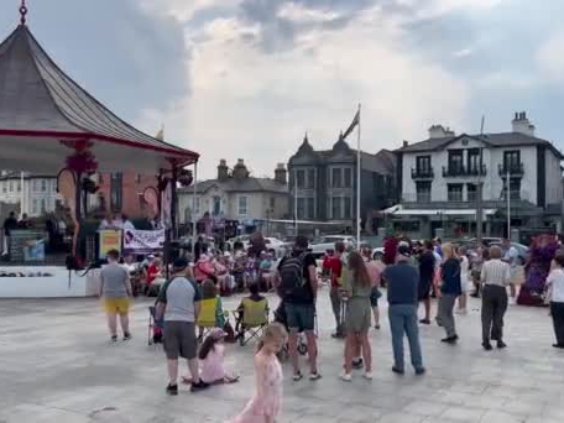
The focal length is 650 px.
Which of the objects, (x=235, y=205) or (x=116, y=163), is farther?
(x=235, y=205)

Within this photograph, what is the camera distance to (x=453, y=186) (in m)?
57.1

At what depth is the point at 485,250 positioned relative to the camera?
17.2 m

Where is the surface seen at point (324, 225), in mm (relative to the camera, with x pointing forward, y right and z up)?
(61652, 4013, -1340)

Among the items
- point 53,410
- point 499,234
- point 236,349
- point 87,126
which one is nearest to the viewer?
point 53,410

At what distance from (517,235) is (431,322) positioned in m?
32.9

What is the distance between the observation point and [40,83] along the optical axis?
20.2 metres

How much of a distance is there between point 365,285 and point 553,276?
423 cm

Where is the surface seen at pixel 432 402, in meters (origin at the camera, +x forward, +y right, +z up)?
(7.29, 1.67, -2.12)

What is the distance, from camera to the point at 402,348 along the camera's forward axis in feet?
28.5

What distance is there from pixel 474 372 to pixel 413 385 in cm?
122

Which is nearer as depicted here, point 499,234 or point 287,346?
point 287,346

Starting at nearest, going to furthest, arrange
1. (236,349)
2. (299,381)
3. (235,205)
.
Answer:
1. (299,381)
2. (236,349)
3. (235,205)

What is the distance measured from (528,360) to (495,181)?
48028 mm

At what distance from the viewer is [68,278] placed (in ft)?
57.5

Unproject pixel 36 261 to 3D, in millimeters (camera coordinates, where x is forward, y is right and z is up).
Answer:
(18269, -6889, -1406)

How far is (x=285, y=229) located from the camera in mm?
62697

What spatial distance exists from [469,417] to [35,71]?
1815 centimetres

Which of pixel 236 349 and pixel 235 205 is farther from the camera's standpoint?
pixel 235 205

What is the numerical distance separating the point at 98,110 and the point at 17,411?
15773mm

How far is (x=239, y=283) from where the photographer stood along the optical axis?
19.3 m

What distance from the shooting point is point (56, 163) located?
26537mm

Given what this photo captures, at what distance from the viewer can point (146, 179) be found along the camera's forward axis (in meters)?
55.7
